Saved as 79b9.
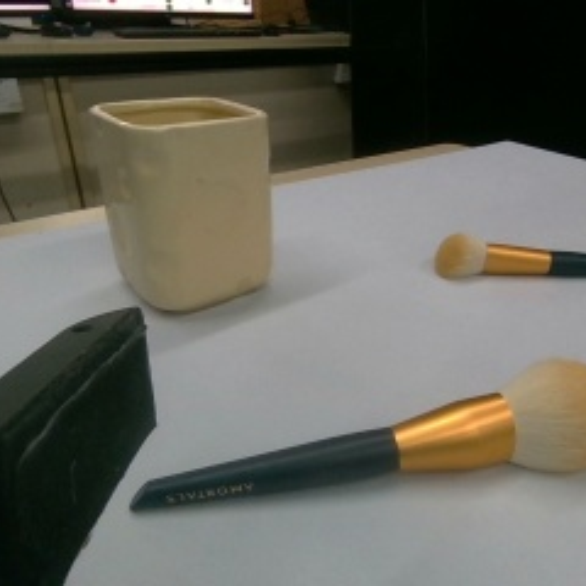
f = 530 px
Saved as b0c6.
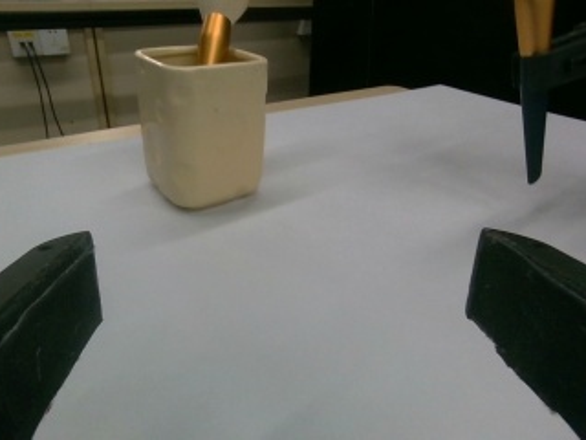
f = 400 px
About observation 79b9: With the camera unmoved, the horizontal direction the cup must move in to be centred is right.
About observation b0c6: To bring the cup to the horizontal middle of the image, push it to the right.
